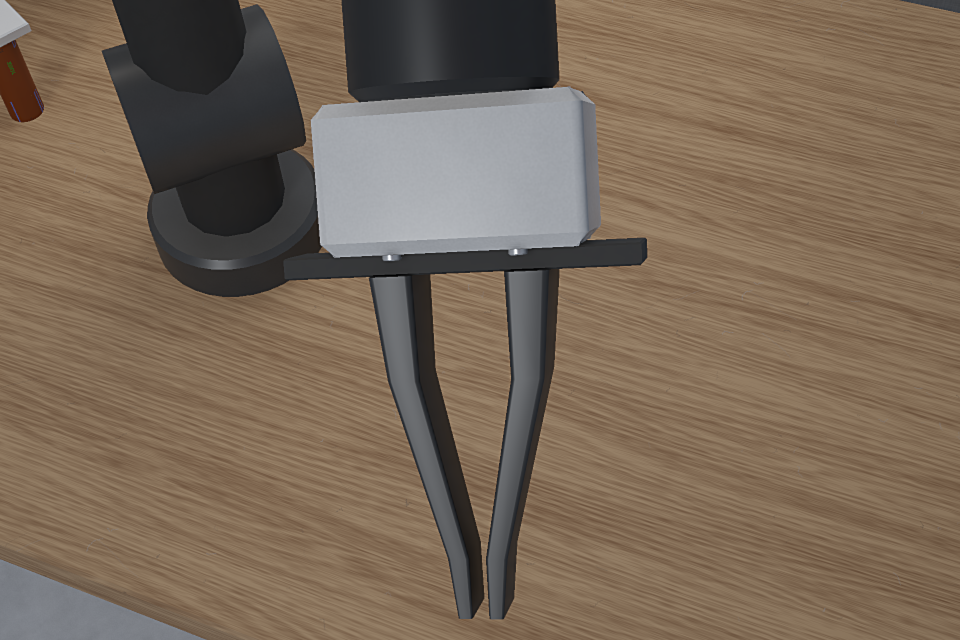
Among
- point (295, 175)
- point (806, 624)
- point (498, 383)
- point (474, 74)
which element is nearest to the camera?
point (474, 74)

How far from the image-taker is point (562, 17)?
0.912 m

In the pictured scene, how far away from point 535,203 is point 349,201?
0.162 ft

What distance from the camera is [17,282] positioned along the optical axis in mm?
781

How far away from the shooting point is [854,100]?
85.2 centimetres

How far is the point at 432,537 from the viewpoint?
66.7cm

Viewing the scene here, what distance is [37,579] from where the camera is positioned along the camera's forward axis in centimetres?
134.6

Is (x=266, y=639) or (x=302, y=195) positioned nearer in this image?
(x=266, y=639)

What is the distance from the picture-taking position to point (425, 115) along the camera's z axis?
1.041ft

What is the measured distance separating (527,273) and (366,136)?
2.16 inches

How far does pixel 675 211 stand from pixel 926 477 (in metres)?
0.230

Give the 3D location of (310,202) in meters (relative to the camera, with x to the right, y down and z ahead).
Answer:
(-0.105, -0.073, 0.766)

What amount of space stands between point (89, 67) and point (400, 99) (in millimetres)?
644

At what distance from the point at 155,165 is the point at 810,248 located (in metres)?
0.399

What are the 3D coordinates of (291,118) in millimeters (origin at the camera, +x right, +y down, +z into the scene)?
(-104, -112, 685)

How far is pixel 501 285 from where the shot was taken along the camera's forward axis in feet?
2.517

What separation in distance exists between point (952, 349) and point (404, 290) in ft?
1.635

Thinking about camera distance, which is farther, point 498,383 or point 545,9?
point 498,383

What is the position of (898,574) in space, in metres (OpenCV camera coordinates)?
(0.219, 0.133, 0.646)

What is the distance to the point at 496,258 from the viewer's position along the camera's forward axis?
326 millimetres

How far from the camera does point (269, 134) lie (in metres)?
0.687

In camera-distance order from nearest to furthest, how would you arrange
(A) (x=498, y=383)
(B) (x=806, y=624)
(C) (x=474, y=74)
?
(C) (x=474, y=74) < (B) (x=806, y=624) < (A) (x=498, y=383)
